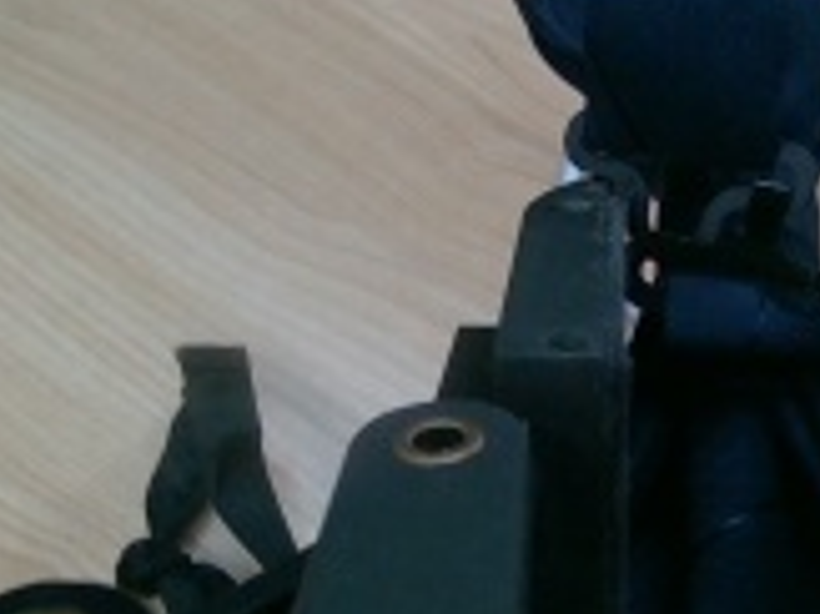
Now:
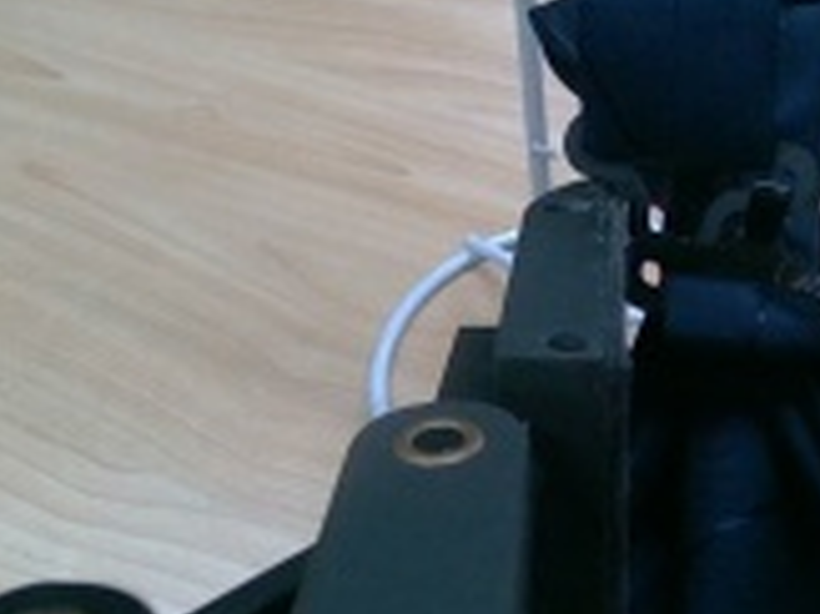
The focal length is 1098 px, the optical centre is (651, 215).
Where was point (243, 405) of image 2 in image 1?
[439, 178]
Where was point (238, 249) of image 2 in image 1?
[450, 39]
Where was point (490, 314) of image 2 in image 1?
hidden
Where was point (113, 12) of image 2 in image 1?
out of view
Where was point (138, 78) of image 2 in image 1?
out of view
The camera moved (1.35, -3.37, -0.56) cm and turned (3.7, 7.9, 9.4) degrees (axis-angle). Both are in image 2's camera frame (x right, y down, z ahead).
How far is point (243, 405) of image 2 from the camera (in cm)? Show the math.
Same point in image 1: (439, 178)
Lens distortion: small
Without the rotation = (439, 178) rotated by (-3.7, -7.9, -9.4) degrees = (280, 298)
Parallax in y = 298 - 405 = -107 px
Pixels from centre = 298 - 215 = 83 px
Depth = (focal length · move down - pixels from centre · move ahead) / parallax = (1098 · (-3.37) - 83 · (-0.56)) / (-107) = (-3700.26 - (-46.48)) / (-107) = -3653.78 / (-107) = 34.1 cm
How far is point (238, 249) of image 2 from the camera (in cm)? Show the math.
Same point in image 1: (450, 39)
Lens distortion: small
Without the rotation = (450, 39) rotated by (-3.7, -7.9, -9.4) degrees = (270, 154)
Parallax in y = 154 - 249 = -95 px
Pixels from centre = 154 - 215 = -61 px
Depth = (focal length · move down - pixels from centre · move ahead) / parallax = (1098 · (-3.37) - (-61) · (-0.56)) / (-95) = (-3700.26 - 34.16) / (-95) = -3734.42 / (-95) = 39.3 cm
